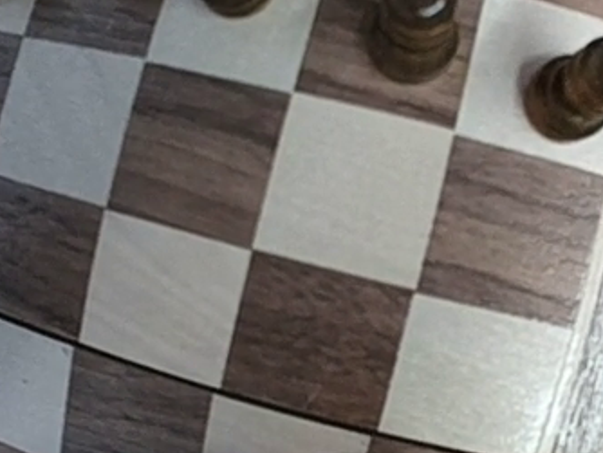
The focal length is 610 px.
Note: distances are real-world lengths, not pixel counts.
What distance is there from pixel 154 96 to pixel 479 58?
0.062 metres

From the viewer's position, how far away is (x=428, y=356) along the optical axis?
4.23 inches

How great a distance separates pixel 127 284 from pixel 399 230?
2.09 inches

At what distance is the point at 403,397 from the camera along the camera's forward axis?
108 millimetres

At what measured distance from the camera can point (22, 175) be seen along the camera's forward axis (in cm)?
11.8

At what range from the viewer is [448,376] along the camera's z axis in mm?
107

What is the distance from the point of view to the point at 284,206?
11.1 centimetres

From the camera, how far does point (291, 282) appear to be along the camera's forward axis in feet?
0.362

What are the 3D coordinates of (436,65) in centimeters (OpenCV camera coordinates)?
(2.3, -2.8, 10.0)

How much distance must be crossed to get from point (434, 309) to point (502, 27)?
5.4 centimetres

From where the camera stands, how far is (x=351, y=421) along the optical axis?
0.109 m

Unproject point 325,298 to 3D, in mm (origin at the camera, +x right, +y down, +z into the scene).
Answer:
(4, 13, 110)

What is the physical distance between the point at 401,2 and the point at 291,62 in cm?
3.2

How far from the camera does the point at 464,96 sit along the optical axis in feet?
0.348

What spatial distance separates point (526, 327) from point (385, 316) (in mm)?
26

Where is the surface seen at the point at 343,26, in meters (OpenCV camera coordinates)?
(0.008, -0.037, 0.109)

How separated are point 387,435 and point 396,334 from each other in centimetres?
2.0

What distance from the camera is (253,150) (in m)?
0.111
